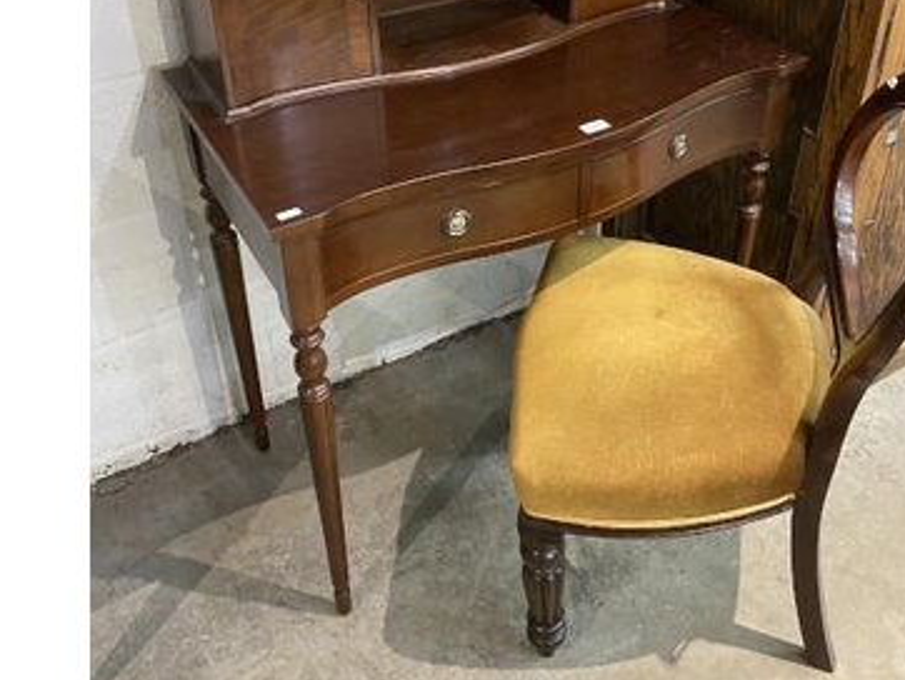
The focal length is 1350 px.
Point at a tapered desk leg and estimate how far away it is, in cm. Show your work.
Position in the image: (323, 456)
Opposite edges: (308, 328), (346, 613)
Size in the image = √((346 − 308)² + (613 − 328)²) = 288 px
Actual size ≈ 40.3 cm
Depth = focal length × actual size ÷ size in the image = 1350 × 40.3 ÷ 288 = 188.9 cm
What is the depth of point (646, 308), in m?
2.04
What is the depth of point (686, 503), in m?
1.83
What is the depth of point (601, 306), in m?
2.05
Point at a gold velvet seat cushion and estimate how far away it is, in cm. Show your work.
Position in the image: (661, 388)
Opposite edges: (513, 401), (828, 371)
Size in the image = √((828 − 513)² + (401 − 371)²) = 316 px
Actual size ≈ 45.0 cm
Depth = focal length × actual size ÷ size in the image = 1350 × 45.0 ÷ 316 = 192.2 cm
